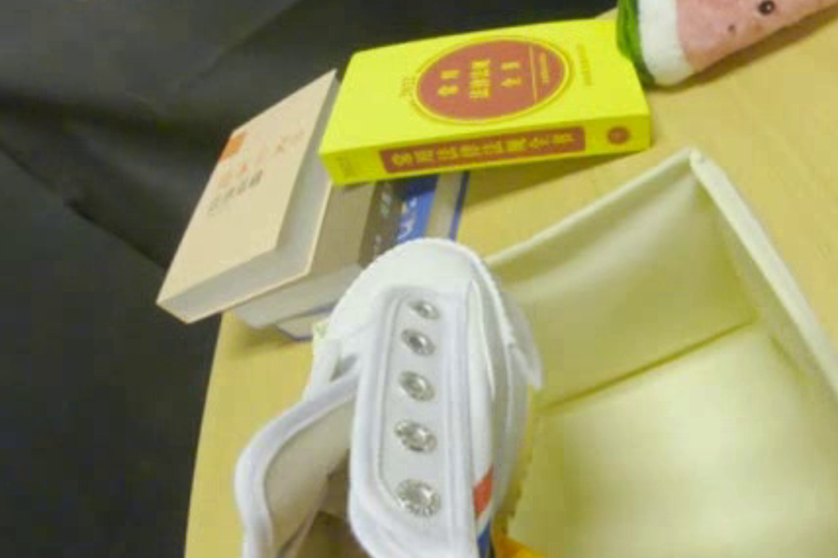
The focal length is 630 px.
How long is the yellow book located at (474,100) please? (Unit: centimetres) ~26.0cm
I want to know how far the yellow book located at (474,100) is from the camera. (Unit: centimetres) ~49.9cm
